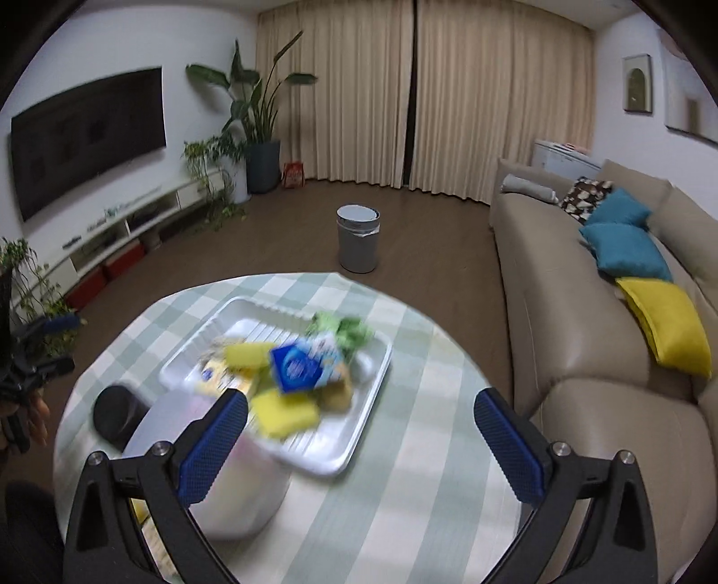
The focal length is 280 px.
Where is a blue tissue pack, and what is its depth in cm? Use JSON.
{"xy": [305, 364], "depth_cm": 27.5}
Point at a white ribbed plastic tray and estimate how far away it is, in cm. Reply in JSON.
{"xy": [322, 451], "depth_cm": 26.3}
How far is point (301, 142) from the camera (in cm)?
253.2
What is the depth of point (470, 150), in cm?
208.6
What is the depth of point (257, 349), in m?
0.30
